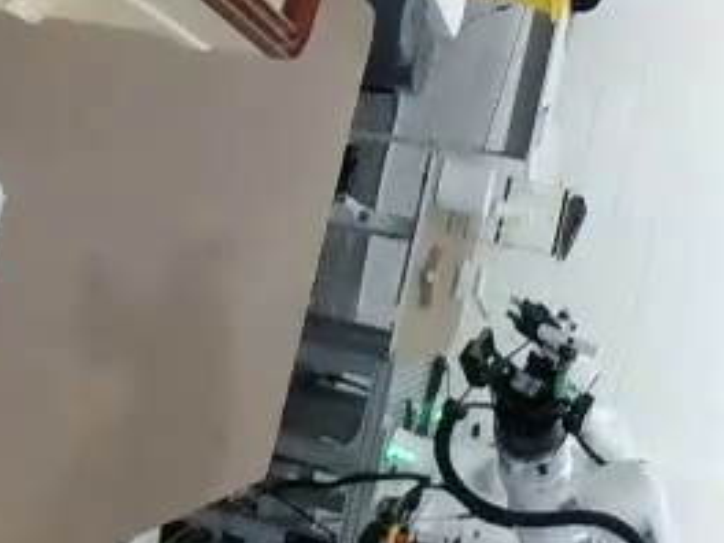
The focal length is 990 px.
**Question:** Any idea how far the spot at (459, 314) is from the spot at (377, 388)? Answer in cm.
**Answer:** ~50.5 cm.

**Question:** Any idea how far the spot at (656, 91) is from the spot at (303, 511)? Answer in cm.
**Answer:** ~267.0 cm.

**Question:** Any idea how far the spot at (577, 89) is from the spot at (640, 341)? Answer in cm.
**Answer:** ~119.2 cm.

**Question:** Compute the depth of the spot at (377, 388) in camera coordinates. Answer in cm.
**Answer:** ~275.7 cm.

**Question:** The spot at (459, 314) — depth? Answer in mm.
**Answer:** ~3142 mm.

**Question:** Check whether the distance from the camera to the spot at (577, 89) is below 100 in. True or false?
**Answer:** False.

